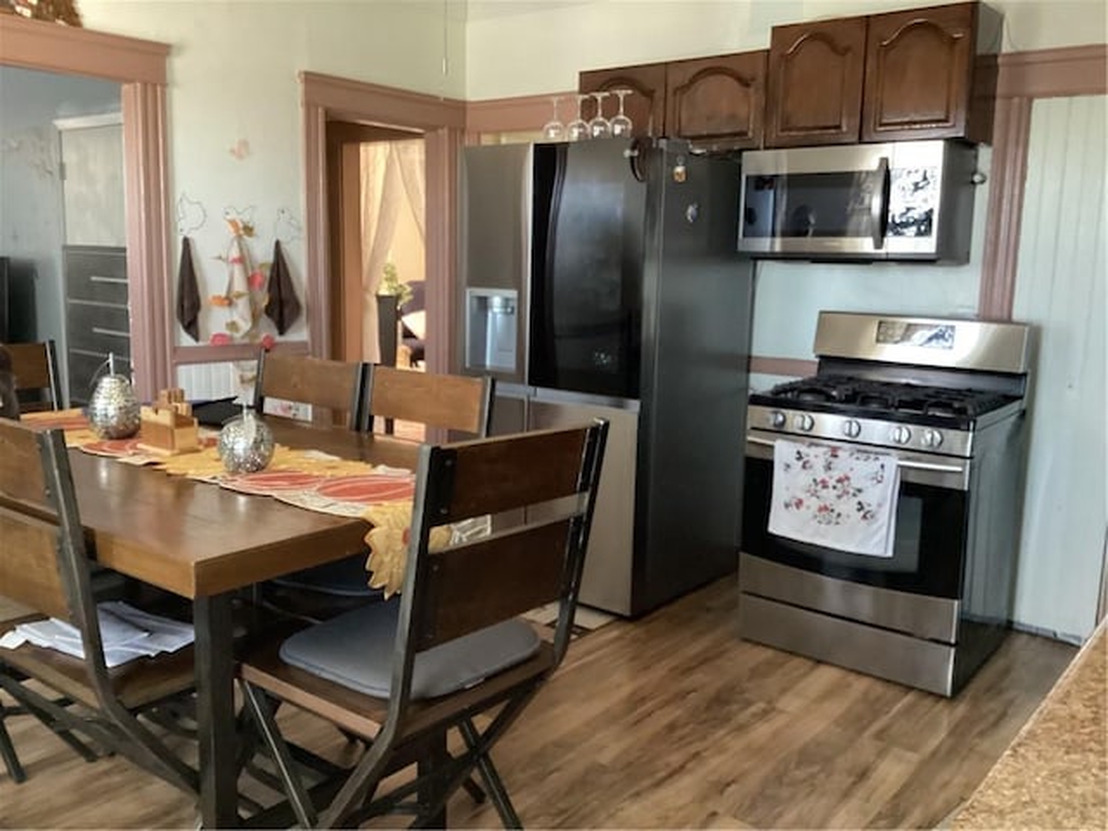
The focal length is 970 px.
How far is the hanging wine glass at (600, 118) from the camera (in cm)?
359.0
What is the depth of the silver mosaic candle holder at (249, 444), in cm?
204.9
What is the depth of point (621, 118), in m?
3.643
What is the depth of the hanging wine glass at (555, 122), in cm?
379.1
